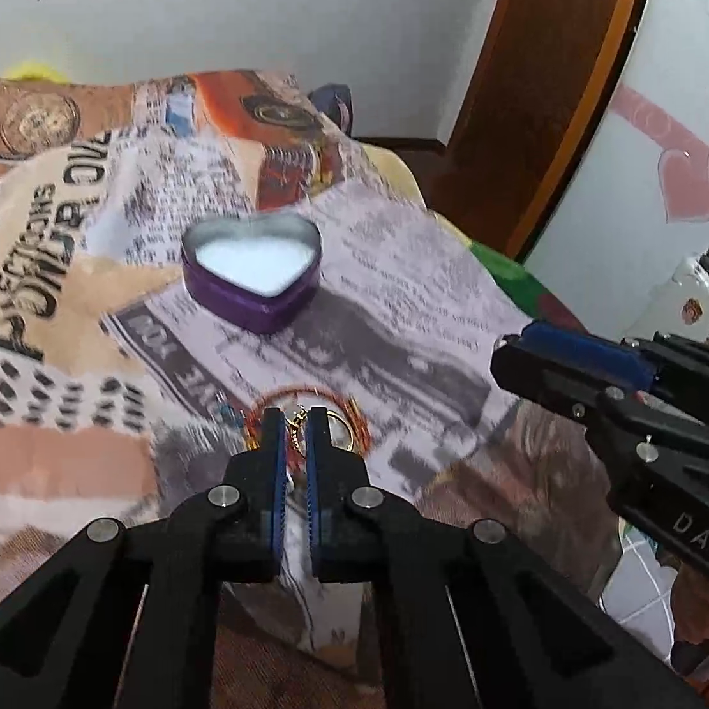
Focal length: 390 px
1. Looking at the picture, what's the actual width of the purple heart-shaped tin at <252, 268>?
9.2 cm
2. What's the camera's distance to the newspaper-print bedspread at <32, 374>?
17.2 cm
